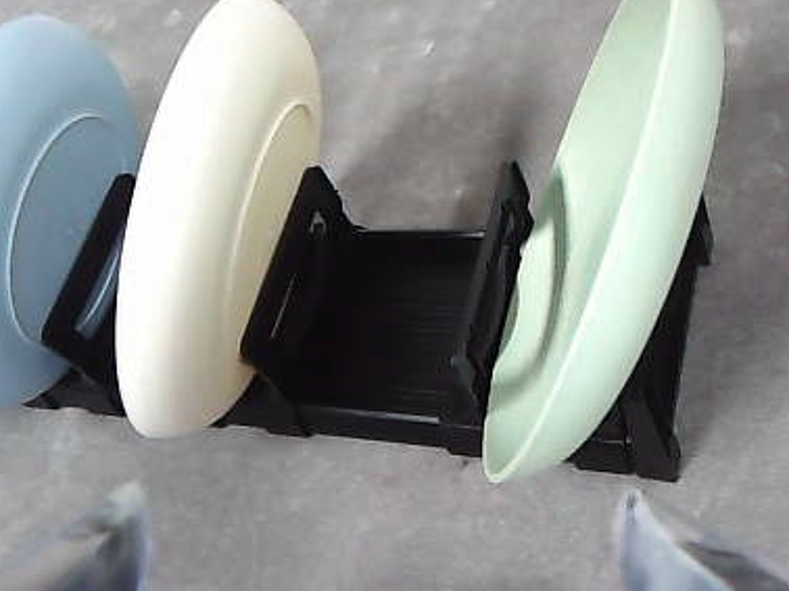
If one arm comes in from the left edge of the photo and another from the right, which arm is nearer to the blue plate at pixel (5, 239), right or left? left
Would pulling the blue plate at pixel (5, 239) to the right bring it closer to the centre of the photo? yes
